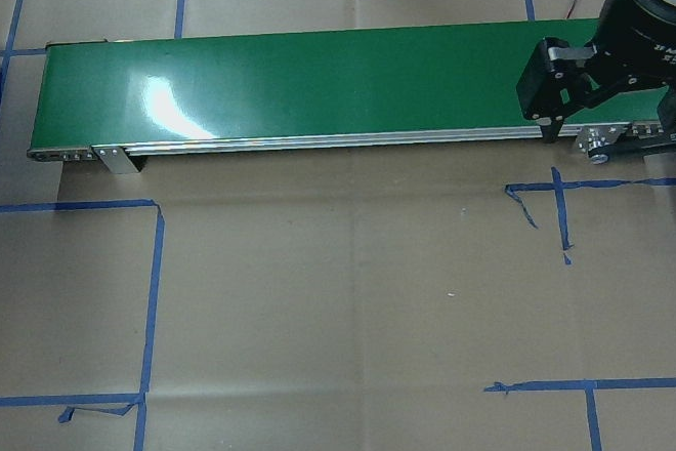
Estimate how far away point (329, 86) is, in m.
0.87
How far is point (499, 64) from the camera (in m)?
0.87
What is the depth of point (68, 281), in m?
0.86
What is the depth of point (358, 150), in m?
0.91
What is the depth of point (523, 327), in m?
0.81
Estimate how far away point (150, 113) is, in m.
0.87
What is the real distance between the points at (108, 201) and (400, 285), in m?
0.38
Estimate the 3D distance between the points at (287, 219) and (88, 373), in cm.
28.6
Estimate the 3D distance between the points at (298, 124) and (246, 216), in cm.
13.2
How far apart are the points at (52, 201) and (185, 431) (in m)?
0.34
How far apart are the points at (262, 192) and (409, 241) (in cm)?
19.2
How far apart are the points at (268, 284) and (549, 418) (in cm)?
34.5
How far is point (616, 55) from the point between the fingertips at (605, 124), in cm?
12.3
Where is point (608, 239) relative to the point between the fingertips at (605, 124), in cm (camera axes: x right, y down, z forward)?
11.1, 10.2, 29.1
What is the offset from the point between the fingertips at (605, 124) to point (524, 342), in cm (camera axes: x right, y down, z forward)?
0.1, 21.6, 24.7
